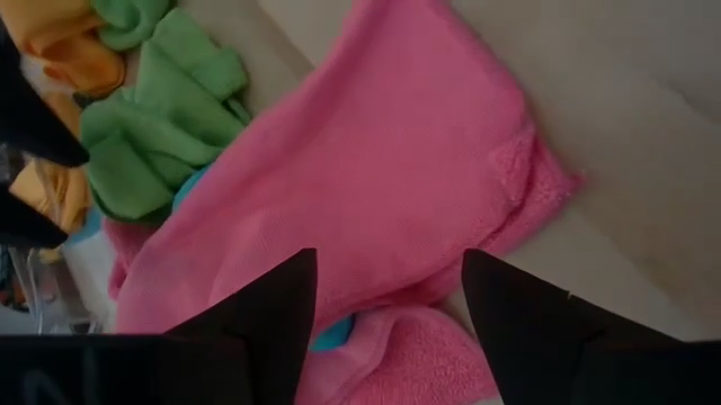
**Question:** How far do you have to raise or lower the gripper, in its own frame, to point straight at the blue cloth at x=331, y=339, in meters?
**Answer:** Move 0.064 metres down.

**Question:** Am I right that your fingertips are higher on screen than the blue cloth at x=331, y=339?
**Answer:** Yes.

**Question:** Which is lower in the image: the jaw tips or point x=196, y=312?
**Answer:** Point x=196, y=312 is lower in the image.

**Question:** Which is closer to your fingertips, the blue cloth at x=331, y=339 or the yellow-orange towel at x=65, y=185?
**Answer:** Closest is the blue cloth.

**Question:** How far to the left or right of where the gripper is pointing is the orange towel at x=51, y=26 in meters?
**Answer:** 0.272 metres left, roughly.

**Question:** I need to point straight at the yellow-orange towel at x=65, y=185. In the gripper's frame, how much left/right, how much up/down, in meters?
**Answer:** You'd move 0.303 metres left and 0.047 metres down.

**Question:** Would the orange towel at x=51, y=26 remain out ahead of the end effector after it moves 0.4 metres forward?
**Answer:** No

